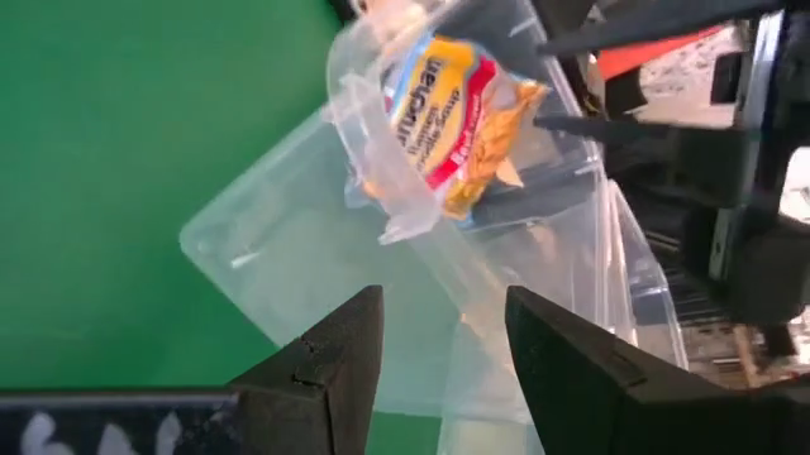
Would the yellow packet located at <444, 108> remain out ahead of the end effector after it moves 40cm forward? No.
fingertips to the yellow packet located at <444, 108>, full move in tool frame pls 1.4cm right, 3.9cm up, 19.8cm forward.
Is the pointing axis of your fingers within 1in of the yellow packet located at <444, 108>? No.
